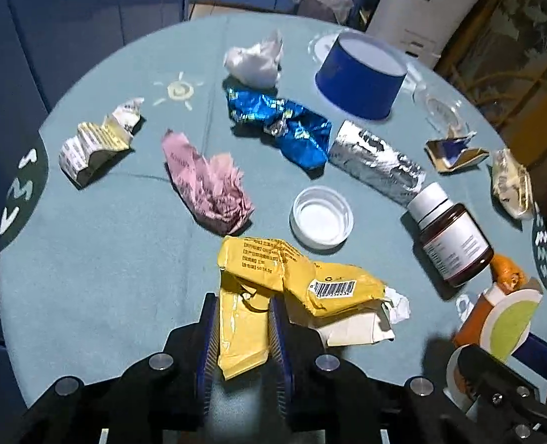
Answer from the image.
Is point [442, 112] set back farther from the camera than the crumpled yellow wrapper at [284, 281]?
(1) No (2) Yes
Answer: 2
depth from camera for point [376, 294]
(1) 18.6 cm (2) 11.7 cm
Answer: 2
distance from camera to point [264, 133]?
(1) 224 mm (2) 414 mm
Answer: 1
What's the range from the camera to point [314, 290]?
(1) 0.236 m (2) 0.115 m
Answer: 2
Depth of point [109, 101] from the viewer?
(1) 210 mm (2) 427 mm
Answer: 1
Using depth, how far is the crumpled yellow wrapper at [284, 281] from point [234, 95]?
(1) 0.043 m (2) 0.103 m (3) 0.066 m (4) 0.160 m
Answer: 4
